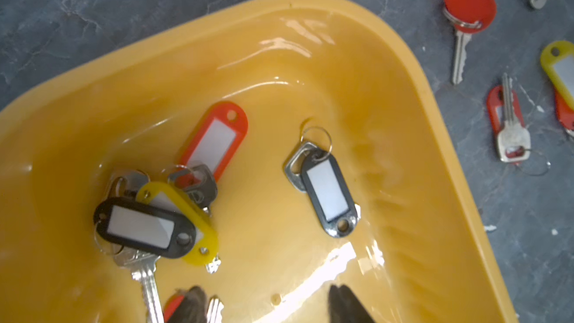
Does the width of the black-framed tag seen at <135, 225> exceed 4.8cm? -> no
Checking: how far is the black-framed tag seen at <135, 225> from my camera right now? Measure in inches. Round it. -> approx. 6in
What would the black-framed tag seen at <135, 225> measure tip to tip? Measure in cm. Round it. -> approx. 5cm
